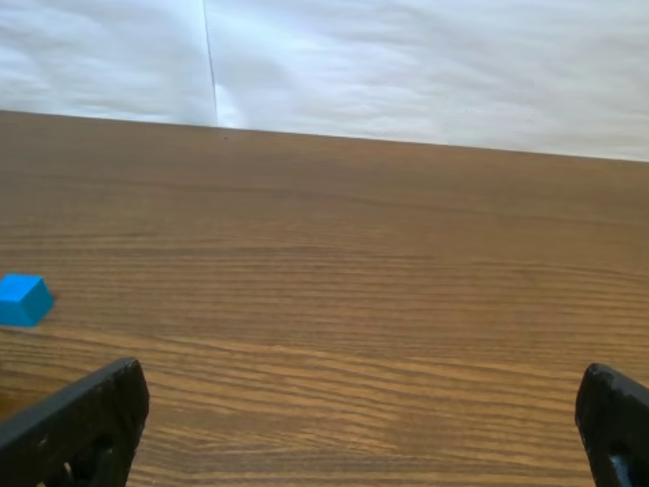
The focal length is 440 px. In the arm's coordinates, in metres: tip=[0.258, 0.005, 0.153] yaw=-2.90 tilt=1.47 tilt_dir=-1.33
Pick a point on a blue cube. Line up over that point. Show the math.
Blue cube: pixel (19, 302)
Where the gripper would land: below the image
Offset right in the image ≈ -0.232 m
Offset up in the image ≈ 0.161 m
Image right, in the arm's axes = (cos(yaw), sin(yaw)) = (cos(-2.90), sin(-2.90)) = (-0.971, -0.239)
Image up, in the arm's axes = (-sin(yaw), cos(yaw)) = (0.239, -0.971)
Move = offset right × image right + offset up × image up = -0.232 × (-0.971, -0.239) + 0.161 × (0.239, -0.971) = (0.264, -0.101) m
Goal = tip + move = (0.258, 0.005) + (0.264, -0.101) = (0.522, -0.096) m
Length of the move = √(0.264² + (-0.101)²) = 0.283 m
Already lined up (within 0.02 m)? 0.283 ≥ 0.02, so no
